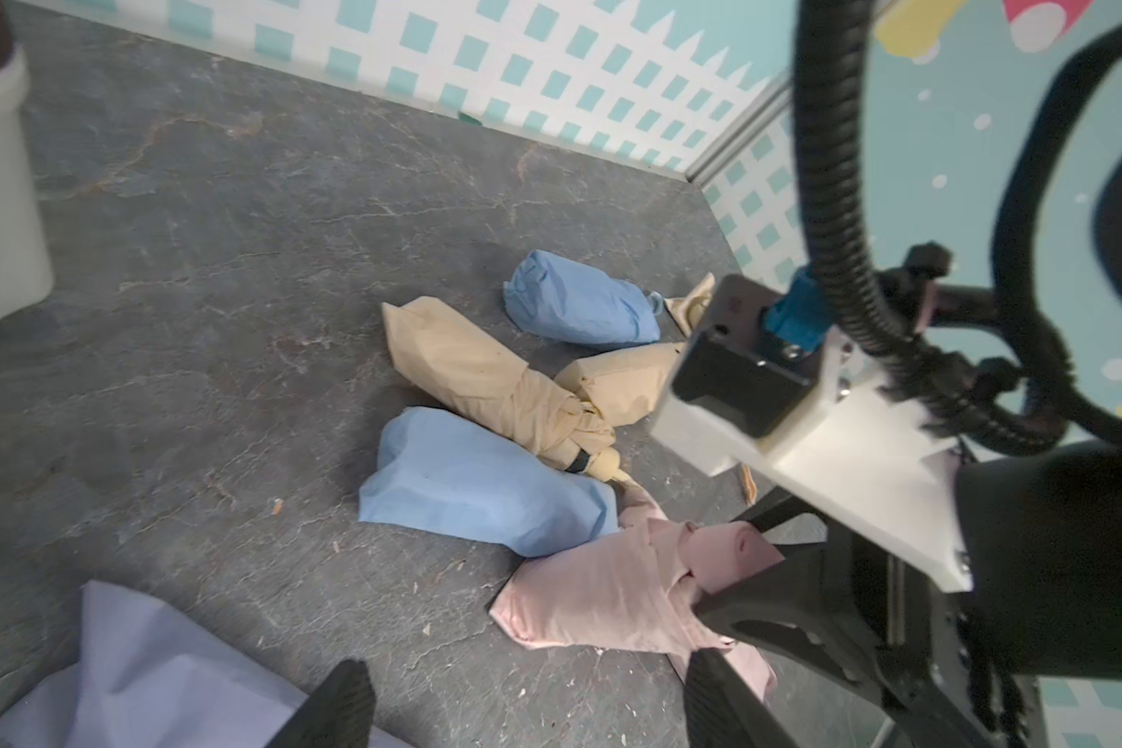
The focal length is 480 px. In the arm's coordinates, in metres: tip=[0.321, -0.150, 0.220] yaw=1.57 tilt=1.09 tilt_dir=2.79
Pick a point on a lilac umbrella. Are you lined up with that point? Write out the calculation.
Lilac umbrella: pixel (162, 715)
Where the gripper would land, going straight down: (305, 701)
Error right in the picture ≈ -0.059 m
Error up in the picture ≈ -0.005 m
Picture right, in the arm's axes = (cos(yaw), sin(yaw)) = (cos(1.57), sin(1.57)) = (0.001, 1.000)
Picture up, in the arm's axes = (-sin(yaw), cos(yaw)) = (-1.000, 0.001)
Move = error right × picture right + error up × picture up = -0.059 × (0.001, 1.000) + (-0.005) × (-1.000, 0.001) = (0.005, -0.059) m
Target = tip + move = (0.321, -0.150) + (0.005, -0.059) = (0.326, -0.209) m
Length of the move = √(0.005² + (-0.059)²) = 0.059 m
Lined up (within 0.02 m)? 0.059 ≥ 0.02, so no
